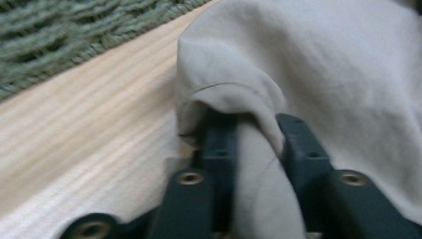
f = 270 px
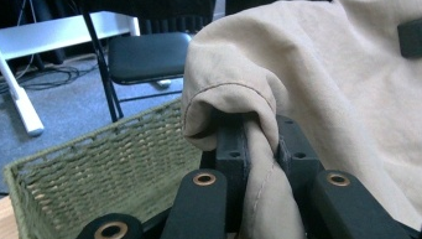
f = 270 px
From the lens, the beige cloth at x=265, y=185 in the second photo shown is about 8 cm away.
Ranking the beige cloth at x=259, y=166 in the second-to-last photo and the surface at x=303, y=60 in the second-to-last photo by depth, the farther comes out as the surface at x=303, y=60 in the second-to-last photo.
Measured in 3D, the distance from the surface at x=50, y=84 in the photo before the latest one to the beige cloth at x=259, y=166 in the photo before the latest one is 10 cm.
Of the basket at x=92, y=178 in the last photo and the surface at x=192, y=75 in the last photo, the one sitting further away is the basket at x=92, y=178 in the last photo.
